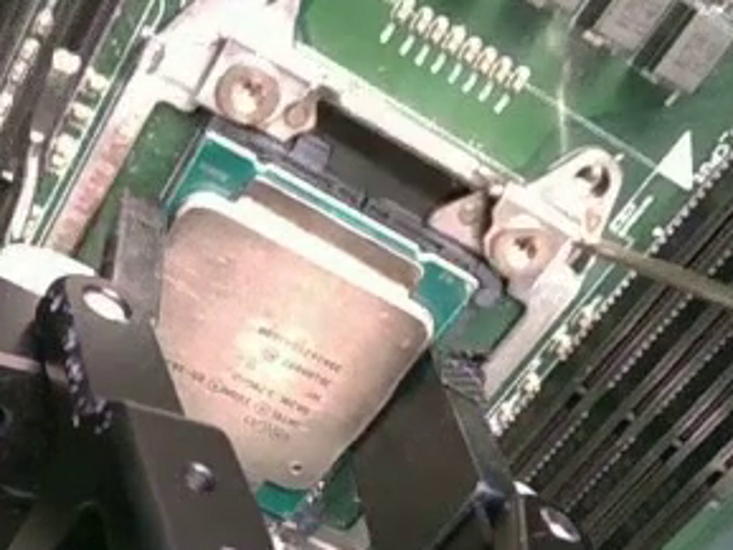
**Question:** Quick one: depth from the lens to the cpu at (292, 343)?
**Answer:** 14.7 centimetres

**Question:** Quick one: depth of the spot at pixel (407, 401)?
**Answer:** 14.7 centimetres

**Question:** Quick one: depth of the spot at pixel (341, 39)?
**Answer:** 14.3 centimetres

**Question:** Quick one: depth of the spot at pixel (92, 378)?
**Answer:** 9.5 centimetres

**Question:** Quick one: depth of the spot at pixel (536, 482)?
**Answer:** 17.7 centimetres

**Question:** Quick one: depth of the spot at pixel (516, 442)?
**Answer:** 17.3 centimetres

